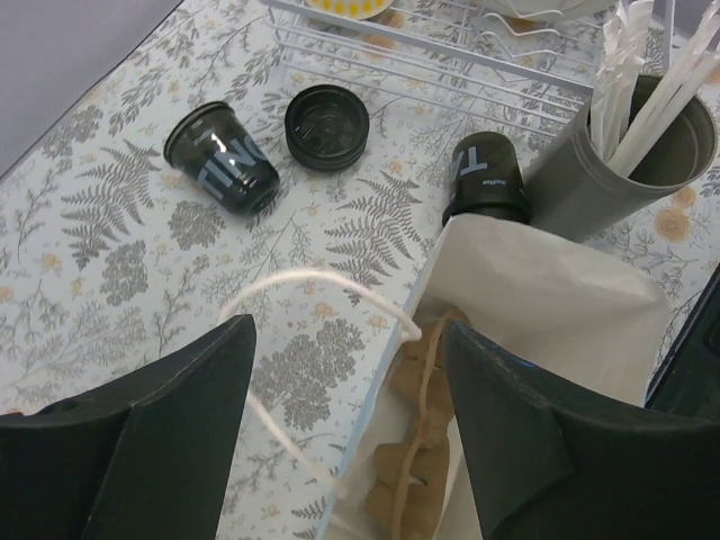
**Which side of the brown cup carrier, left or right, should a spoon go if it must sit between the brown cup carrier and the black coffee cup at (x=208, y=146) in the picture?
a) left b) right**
a

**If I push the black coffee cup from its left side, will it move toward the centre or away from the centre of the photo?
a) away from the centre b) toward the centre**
b

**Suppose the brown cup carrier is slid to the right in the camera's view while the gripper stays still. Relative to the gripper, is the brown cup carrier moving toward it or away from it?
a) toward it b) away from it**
b

